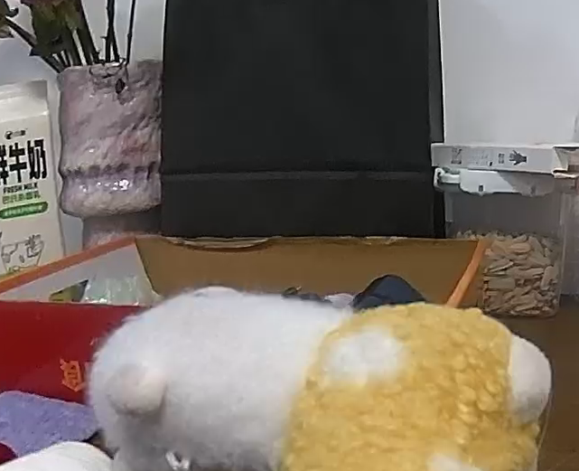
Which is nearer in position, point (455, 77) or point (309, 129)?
point (309, 129)

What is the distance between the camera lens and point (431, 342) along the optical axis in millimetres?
133

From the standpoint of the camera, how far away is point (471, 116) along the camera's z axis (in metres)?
0.642

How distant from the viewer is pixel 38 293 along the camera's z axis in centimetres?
50.1

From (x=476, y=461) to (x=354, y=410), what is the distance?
0.025m

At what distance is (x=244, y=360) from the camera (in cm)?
14.4

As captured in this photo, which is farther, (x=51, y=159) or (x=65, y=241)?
(x=65, y=241)

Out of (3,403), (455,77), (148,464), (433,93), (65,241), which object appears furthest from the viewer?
(65,241)

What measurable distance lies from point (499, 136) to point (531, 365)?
542mm

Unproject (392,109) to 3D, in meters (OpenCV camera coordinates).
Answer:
(0.082, -0.105, 0.545)

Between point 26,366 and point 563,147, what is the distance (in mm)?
411

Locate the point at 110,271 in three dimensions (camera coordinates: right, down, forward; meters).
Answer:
(-0.162, 0.029, 0.594)

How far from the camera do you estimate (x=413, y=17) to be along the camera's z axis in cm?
52.3

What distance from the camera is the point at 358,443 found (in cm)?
11.4

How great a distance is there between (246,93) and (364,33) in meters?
0.119

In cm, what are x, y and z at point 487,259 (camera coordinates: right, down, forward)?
(16.6, 1.8, 54.8)

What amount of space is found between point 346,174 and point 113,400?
0.442 m

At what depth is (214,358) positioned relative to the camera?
14.6 cm

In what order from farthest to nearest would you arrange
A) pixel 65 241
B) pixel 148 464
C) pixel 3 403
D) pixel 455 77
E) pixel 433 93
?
1. pixel 65 241
2. pixel 455 77
3. pixel 433 93
4. pixel 3 403
5. pixel 148 464

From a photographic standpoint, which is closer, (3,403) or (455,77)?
(3,403)

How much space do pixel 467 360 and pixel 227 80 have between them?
0.510 metres

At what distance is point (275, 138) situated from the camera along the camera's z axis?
59.1cm

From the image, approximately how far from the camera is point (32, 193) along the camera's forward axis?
640mm
